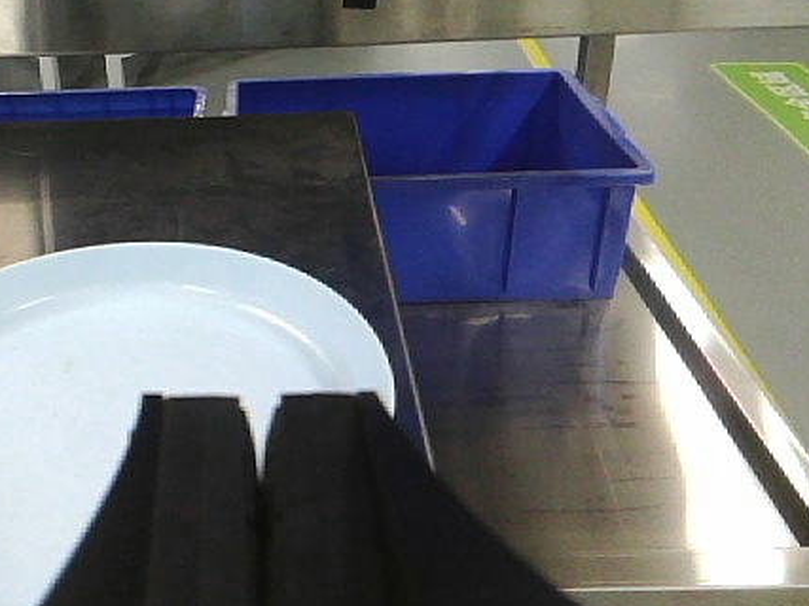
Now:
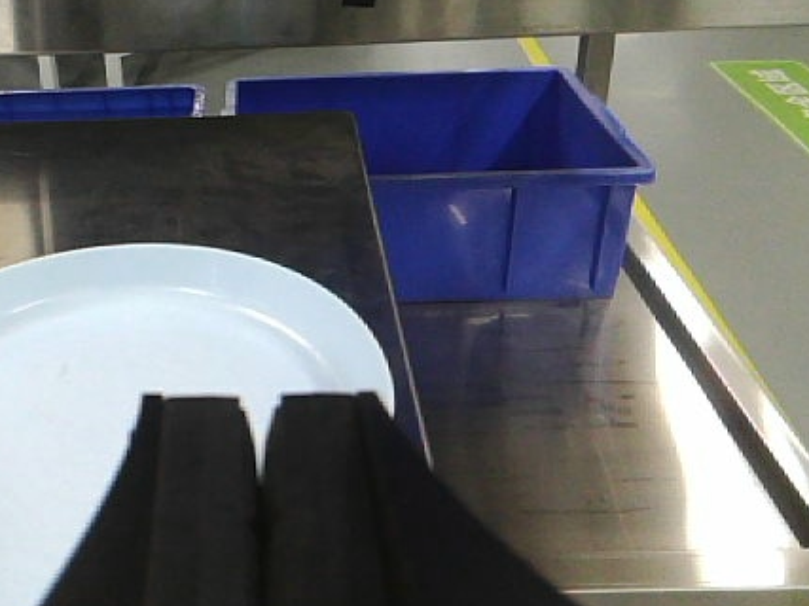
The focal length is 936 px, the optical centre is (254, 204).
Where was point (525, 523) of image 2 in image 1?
[525, 523]
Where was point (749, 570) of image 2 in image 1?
[748, 569]
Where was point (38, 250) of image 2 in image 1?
[41, 249]
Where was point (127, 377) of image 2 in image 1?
[131, 375]
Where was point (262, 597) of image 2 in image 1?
on the gripper
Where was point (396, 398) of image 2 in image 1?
[397, 398]
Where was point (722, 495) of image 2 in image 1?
[721, 494]
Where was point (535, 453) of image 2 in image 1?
[534, 453]
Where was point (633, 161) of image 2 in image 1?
[633, 163]
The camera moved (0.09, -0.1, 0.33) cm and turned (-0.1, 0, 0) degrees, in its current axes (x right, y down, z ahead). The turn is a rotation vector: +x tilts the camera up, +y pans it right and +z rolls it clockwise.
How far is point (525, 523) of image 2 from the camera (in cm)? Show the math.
Match in image 1: (525, 523)
Lens distortion: small
With the camera's turn undone = (525, 523) rotated by (0.1, 0, 0) degrees = (525, 521)
Disparity in y = 521 − 523 = -2 px, too small to triangulate
Estimated depth ≈ 83.8 cm
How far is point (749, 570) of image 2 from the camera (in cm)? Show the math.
Match in image 1: (748, 569)
Lens distortion: small
With the camera's turn undone = (748, 569) rotated by (0.1, 0, 0) degrees = (748, 567)
Disparity in y = 567 − 570 = -3 px, too small to triangulate
Estimated depth ≈ 76.2 cm
